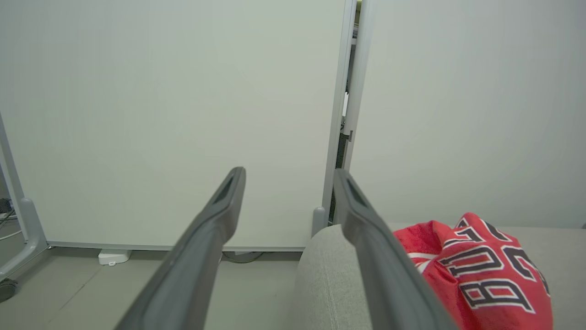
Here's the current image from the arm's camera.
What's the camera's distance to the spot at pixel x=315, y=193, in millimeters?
741 mm
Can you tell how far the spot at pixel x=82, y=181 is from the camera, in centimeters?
67.6 cm
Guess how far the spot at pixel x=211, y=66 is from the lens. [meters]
0.594 m
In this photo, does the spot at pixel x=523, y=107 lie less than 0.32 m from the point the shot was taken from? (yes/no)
No
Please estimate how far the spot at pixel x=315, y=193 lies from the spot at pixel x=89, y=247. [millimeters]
889 mm
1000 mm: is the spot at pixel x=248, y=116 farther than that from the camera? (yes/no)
No
